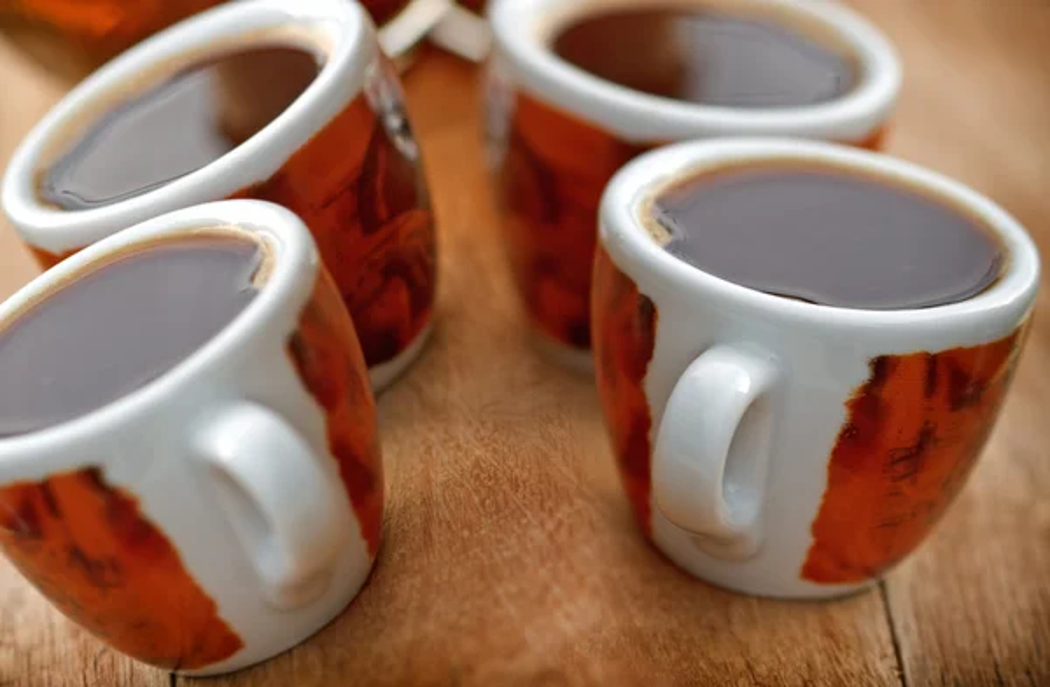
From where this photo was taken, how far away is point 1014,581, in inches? approx. 11.0 inches
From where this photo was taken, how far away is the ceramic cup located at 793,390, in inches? approx. 9.7 inches
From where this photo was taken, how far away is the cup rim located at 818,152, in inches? approx. 11.0 inches
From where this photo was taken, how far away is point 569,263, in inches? approx. 12.3 inches
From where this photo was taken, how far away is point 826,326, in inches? approx. 9.4 inches
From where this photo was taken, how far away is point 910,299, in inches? approx. 9.8 inches
